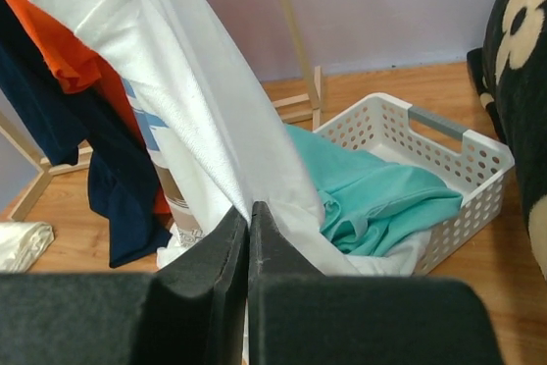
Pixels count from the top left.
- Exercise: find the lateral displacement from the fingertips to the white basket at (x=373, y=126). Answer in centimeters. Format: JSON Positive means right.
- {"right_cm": 15.6}
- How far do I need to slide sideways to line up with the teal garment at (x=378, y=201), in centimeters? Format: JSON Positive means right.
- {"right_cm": 10.5}
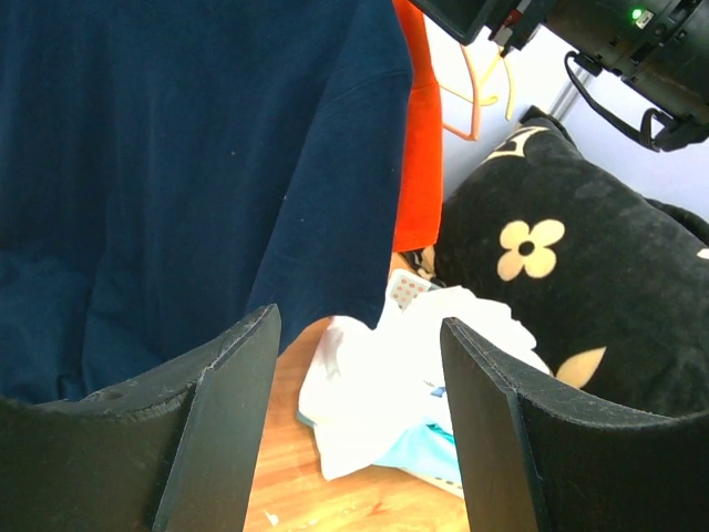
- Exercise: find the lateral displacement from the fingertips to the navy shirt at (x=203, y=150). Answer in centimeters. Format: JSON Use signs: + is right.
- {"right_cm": -12.3}
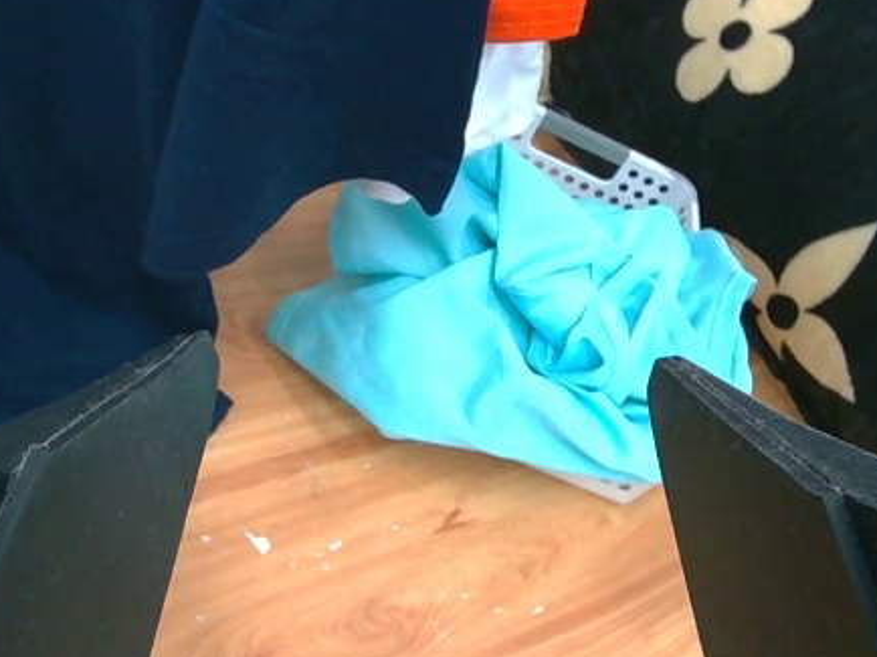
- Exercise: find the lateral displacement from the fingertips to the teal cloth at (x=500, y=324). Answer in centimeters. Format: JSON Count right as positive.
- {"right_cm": 3.3}
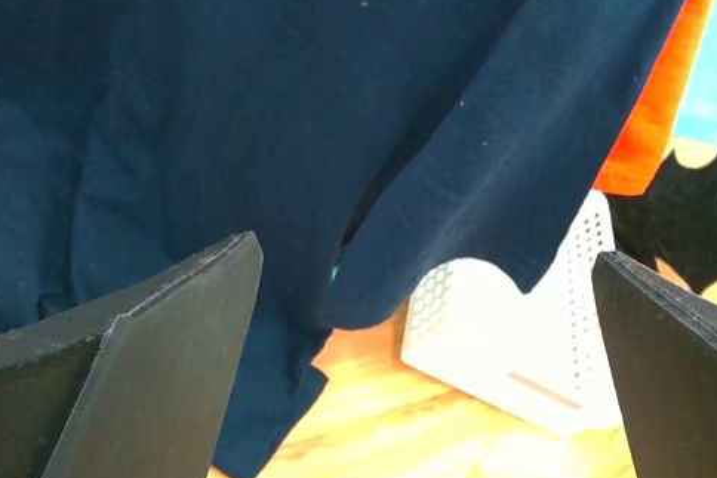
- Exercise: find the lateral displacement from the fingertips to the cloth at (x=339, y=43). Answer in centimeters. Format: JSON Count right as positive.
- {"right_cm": -4.4}
